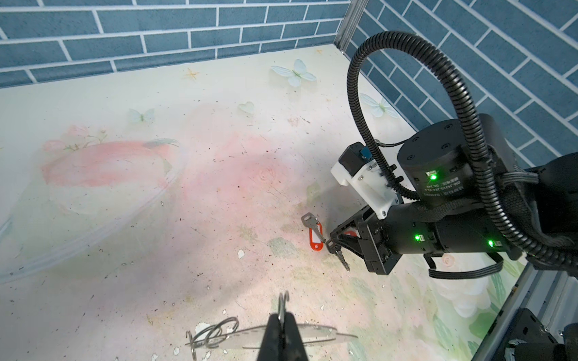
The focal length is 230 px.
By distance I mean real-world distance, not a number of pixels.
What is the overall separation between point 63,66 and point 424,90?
2.606 ft

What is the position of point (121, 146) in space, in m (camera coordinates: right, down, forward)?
(-0.270, -0.051, 0.358)

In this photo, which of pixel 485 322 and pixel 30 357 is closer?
pixel 30 357

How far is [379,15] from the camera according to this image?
0.664m

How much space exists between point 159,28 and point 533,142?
784 millimetres

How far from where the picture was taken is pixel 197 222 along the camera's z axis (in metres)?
0.331

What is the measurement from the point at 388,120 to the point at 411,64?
0.165 metres

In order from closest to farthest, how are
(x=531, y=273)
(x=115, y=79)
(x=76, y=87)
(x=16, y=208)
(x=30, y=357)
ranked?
1. (x=30, y=357)
2. (x=16, y=208)
3. (x=76, y=87)
4. (x=115, y=79)
5. (x=531, y=273)

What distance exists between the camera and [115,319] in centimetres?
24.8

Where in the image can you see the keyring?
(312, 222)

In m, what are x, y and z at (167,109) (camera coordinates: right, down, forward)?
(-0.228, -0.122, 0.421)

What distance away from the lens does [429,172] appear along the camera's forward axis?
7.13 inches

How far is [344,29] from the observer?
730mm

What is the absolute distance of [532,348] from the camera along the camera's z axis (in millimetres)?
345

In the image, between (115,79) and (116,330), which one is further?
(115,79)

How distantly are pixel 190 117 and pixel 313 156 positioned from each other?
246 millimetres

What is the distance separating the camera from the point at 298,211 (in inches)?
15.39

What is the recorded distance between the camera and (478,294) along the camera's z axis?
413 mm
